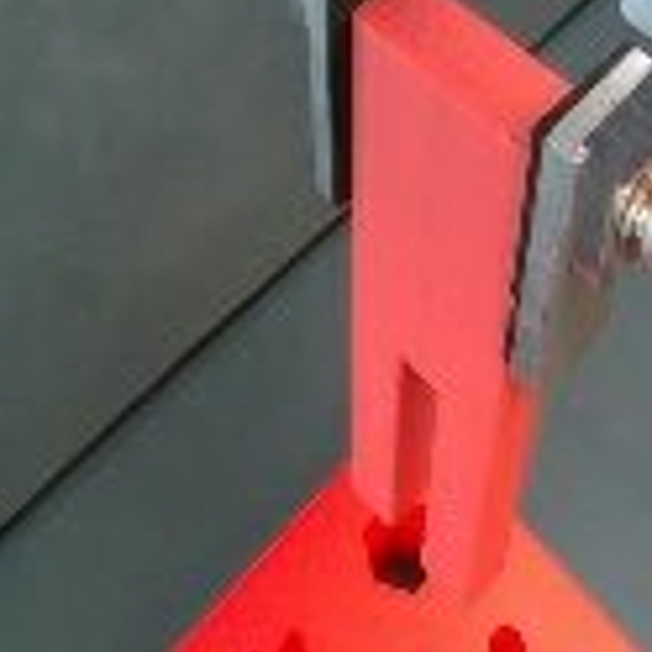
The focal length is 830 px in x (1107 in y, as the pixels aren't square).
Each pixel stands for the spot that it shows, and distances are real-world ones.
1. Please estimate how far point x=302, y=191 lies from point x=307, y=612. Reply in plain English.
Measured in 3D, the distance from point x=302, y=191 to point x=307, y=612 is 8 in.
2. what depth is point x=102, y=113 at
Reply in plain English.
The camera is separated from point x=102, y=113 by 17 in.
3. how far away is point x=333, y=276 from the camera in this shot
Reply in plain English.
The distance between the camera and point x=333, y=276 comes out to 19 in.
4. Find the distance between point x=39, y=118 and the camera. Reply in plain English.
The range from the camera to point x=39, y=118 is 17 in.
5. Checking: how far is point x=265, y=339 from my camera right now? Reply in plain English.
Relative to the camera, point x=265, y=339 sits at a depth of 19 in.
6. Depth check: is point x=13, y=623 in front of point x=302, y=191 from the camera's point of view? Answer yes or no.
Yes.
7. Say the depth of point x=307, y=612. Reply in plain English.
The depth of point x=307, y=612 is 14 in.
